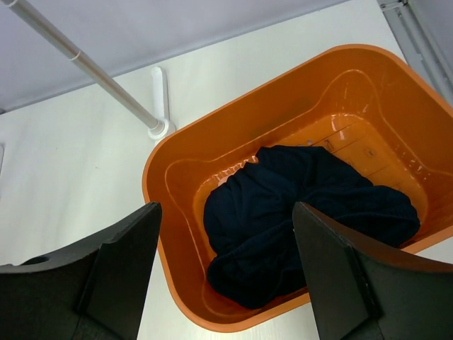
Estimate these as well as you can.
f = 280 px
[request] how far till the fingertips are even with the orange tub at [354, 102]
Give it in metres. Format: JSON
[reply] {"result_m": 0.305}
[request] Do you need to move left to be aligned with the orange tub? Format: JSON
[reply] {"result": false}
